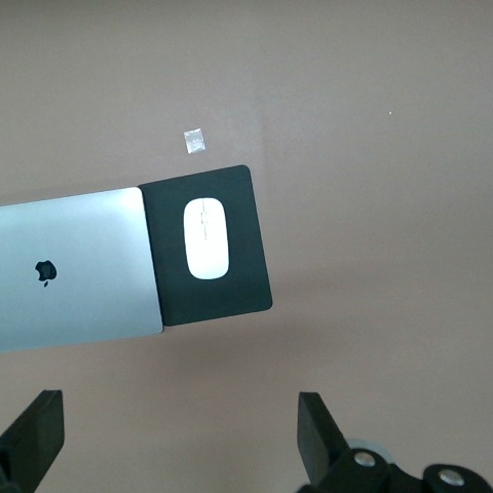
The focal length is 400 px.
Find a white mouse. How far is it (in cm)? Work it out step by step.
Pixel: (207, 238)
Opposite edges: (203, 198), (208, 278)
Apparent size = √((208 − 203)² + (278 − 198)²) = 80 px
True size ≈ 11.2 cm
Distance = focal length × true size ÷ apparent size = 400 × 11.2 ÷ 80 = 56.0 cm
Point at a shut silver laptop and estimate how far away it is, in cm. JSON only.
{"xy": [50, 273], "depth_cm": 56.0}
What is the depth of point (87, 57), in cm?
53.7
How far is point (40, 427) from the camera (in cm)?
13.0
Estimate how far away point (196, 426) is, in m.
0.594
